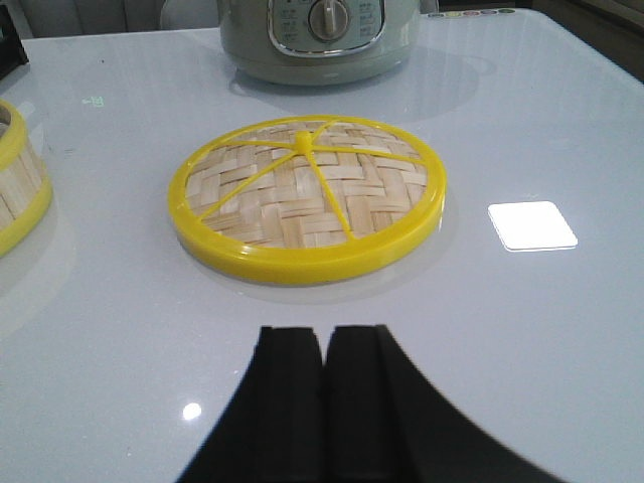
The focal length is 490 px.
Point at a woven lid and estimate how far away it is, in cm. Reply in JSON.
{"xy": [307, 196], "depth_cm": 35.5}
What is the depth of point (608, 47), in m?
1.213
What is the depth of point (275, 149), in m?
0.404
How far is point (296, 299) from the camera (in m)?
0.322
